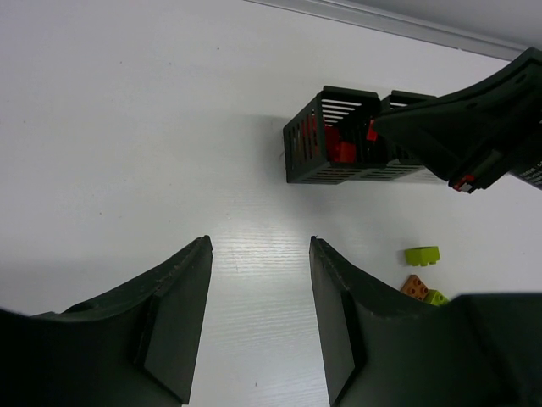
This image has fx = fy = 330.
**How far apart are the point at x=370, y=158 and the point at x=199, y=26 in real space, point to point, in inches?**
About 10.7 in.

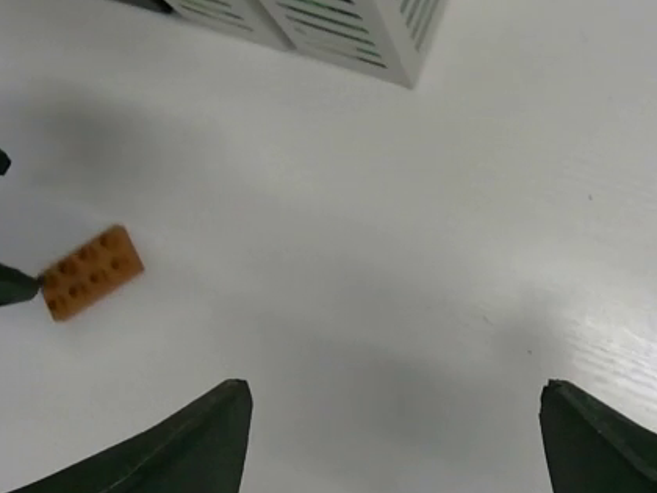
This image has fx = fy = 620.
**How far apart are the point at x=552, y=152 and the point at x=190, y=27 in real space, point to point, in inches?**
About 9.1 in.

